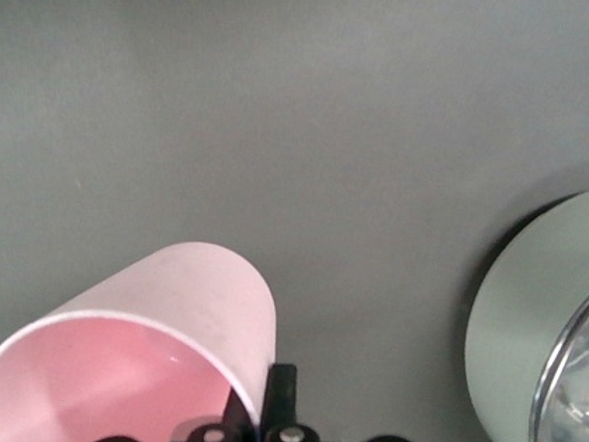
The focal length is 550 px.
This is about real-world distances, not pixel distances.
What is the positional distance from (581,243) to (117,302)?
27.8 cm

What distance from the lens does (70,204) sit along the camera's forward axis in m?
0.40

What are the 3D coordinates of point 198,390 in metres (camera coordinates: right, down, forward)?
(-0.045, 0.080, 0.257)

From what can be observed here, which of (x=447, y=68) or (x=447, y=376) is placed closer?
(x=447, y=68)

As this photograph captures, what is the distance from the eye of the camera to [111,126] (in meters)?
0.39

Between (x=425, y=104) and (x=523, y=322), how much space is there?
6.51 inches

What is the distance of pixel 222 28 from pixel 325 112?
9.4cm

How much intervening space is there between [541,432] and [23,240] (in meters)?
0.37

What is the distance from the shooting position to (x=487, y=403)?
1.231 feet

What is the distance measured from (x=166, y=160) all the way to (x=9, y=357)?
22.6 cm

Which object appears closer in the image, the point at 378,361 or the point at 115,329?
the point at 115,329

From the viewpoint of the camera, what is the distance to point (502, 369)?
34.8 cm

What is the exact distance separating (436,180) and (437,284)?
8.1 cm

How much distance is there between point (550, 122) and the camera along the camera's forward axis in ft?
1.31

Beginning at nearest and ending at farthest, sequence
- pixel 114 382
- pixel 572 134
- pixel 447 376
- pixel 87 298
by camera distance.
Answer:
pixel 87 298 < pixel 114 382 < pixel 572 134 < pixel 447 376

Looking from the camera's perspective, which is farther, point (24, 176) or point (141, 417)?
point (24, 176)

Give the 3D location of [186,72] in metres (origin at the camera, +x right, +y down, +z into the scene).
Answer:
(-0.077, -0.106, 0.385)

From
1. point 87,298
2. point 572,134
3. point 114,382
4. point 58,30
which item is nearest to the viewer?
point 87,298

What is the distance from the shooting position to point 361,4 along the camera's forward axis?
38.0cm

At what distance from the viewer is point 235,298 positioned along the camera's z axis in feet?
0.67

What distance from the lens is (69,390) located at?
215 mm

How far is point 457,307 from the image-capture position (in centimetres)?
42.4

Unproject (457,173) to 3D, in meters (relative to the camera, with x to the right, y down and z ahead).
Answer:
(0.121, -0.036, 0.405)
